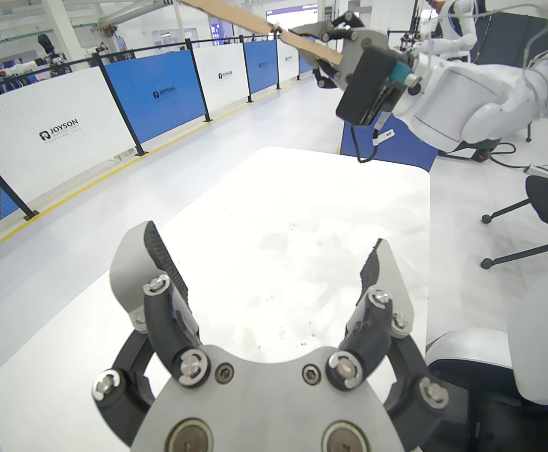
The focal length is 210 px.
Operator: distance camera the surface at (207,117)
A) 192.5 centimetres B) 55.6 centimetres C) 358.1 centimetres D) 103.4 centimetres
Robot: C) 358.1 centimetres
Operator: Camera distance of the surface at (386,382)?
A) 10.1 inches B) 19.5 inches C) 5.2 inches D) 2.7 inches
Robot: A) 10.1 inches
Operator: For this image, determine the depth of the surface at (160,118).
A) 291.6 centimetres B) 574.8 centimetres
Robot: A) 291.6 centimetres
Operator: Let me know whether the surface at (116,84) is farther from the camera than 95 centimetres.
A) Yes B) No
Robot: A) Yes
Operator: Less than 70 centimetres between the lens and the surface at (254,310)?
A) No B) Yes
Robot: B) Yes
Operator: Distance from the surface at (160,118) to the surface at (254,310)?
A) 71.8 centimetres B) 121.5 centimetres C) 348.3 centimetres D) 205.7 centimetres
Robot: C) 348.3 centimetres
